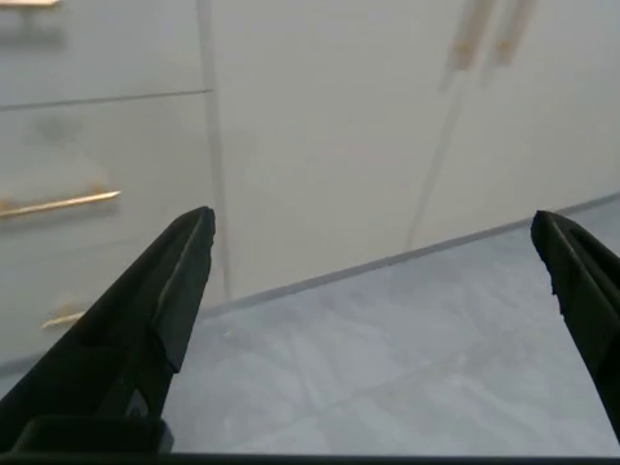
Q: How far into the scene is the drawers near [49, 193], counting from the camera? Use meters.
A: approximately 0.59 m
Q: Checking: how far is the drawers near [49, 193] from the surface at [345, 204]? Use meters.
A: approximately 0.49 m
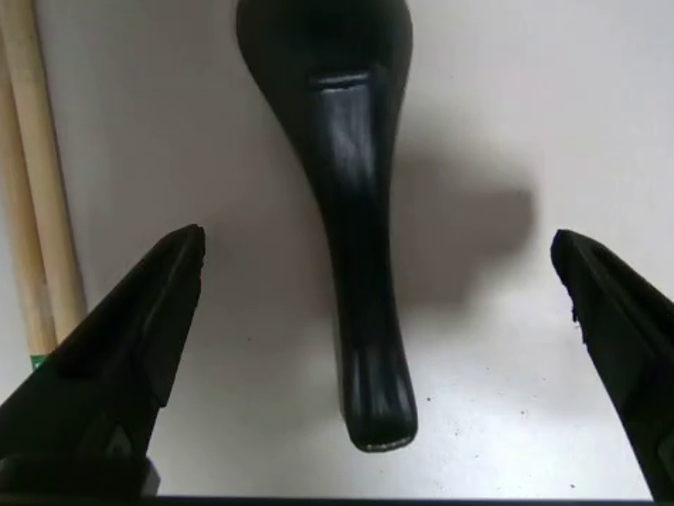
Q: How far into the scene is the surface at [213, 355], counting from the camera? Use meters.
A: approximately 0.15 m
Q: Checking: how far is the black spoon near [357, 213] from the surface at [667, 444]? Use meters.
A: approximately 0.08 m
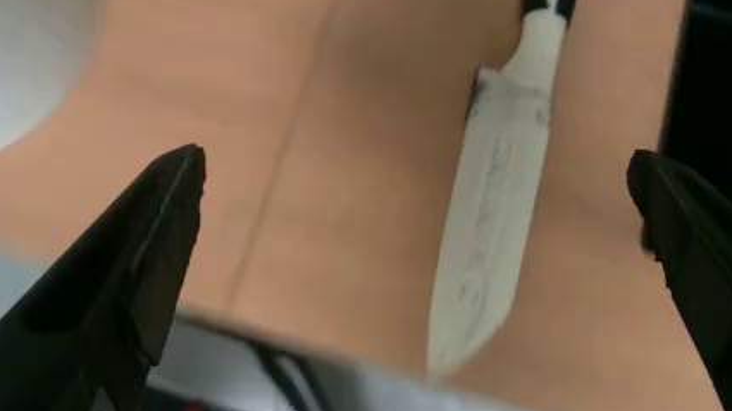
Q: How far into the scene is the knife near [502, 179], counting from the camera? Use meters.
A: approximately 0.31 m
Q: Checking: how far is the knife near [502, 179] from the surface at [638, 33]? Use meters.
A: approximately 0.13 m
